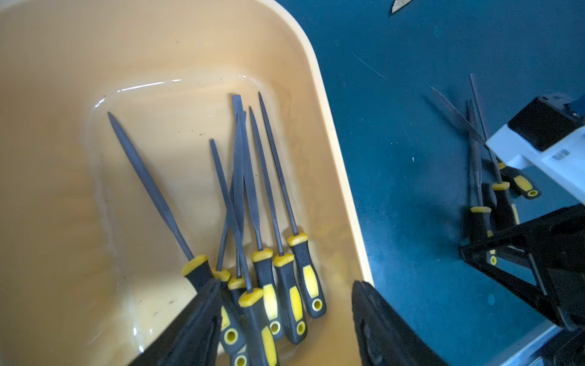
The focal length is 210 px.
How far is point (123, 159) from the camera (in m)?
0.145
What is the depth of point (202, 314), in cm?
7.4
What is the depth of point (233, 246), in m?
0.158
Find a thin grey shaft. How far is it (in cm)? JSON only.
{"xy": [263, 107], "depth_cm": 17.1}
